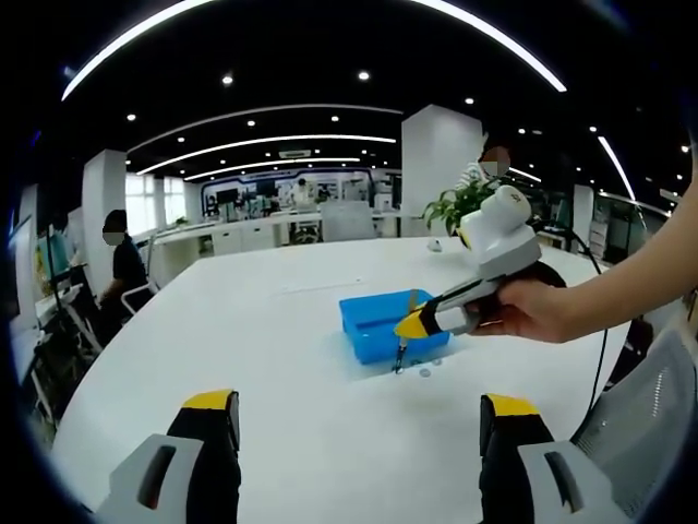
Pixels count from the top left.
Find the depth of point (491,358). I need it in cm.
30.9 cm.
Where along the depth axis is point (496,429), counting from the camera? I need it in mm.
63 mm.
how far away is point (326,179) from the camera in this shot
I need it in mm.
4799 mm.
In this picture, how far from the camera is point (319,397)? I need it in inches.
10.2 in.
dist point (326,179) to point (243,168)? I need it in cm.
205.7 cm.
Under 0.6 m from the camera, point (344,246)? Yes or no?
No.
